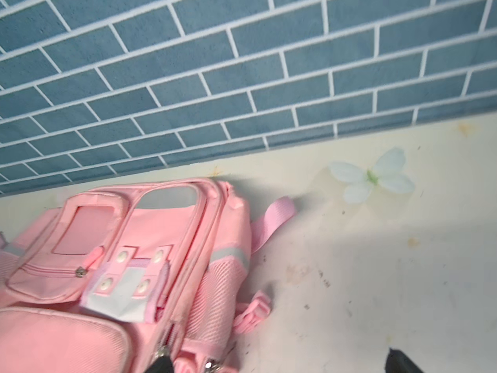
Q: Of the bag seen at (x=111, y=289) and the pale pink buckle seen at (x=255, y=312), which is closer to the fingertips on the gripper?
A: the pale pink buckle
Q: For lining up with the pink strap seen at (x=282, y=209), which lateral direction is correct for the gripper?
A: right
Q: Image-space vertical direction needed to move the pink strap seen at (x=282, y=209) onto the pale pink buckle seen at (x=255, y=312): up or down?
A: down
